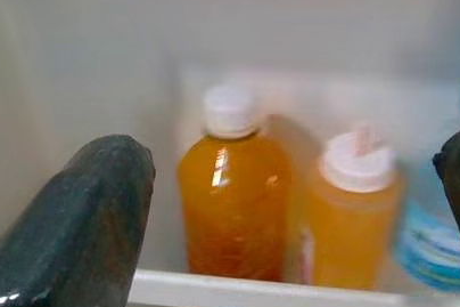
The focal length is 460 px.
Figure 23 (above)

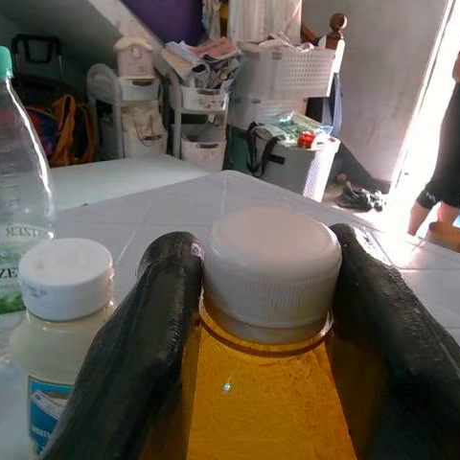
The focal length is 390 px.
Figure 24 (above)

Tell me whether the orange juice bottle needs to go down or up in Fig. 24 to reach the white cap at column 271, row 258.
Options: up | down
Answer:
up
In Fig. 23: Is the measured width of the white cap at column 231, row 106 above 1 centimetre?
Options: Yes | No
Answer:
Yes
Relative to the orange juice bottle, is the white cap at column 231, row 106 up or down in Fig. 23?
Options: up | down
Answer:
up
